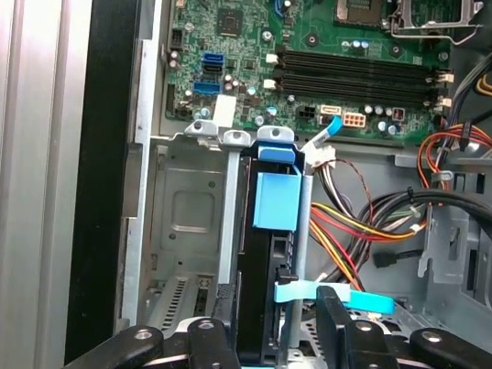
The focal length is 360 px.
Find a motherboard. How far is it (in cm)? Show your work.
Pixel: (283, 39)
Endpoints: (168, 41), (451, 41)
Apparent span = 451 − 168 = 283 px
Actual span ≈ 24.4 cm
Depth = focal length × actual span / apparent span = 360 × 24.4 / 283 = 31.0 cm
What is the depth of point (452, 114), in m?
0.307
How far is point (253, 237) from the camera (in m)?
0.172
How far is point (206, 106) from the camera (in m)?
0.302
